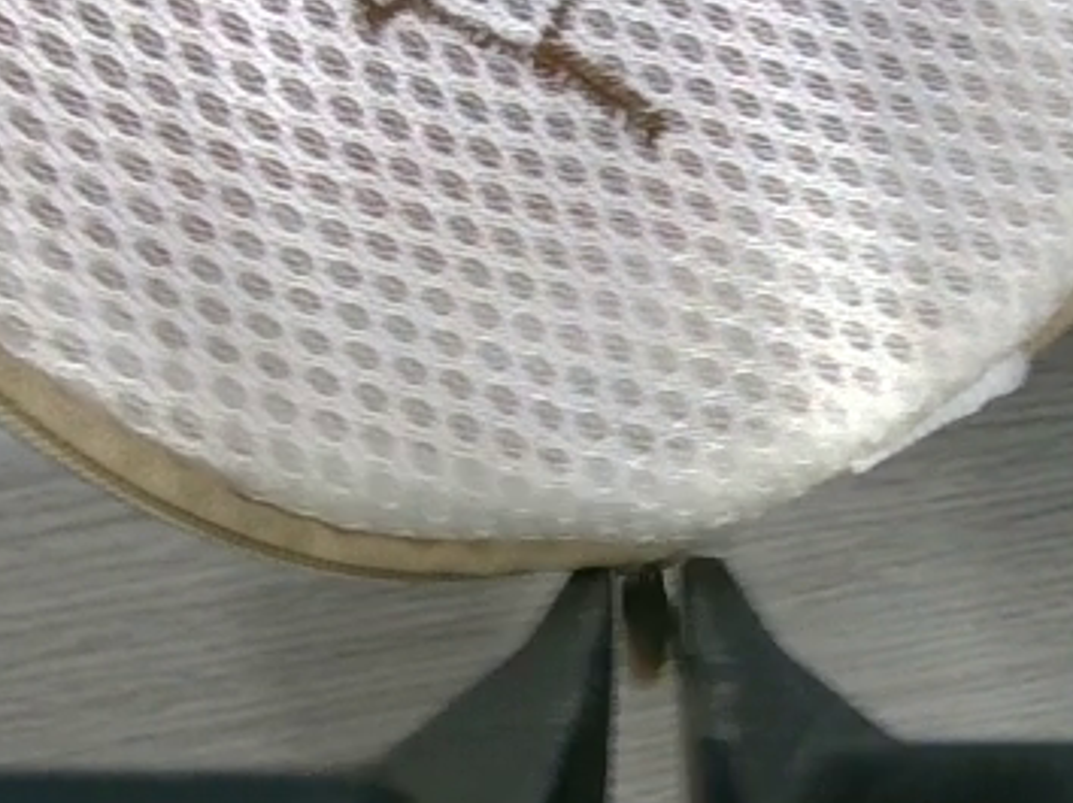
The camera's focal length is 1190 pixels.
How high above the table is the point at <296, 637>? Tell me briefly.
Its height is 0.0 centimetres.
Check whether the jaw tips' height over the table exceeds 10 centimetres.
nope
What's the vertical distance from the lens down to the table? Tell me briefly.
The camera is at 20.6 centimetres.
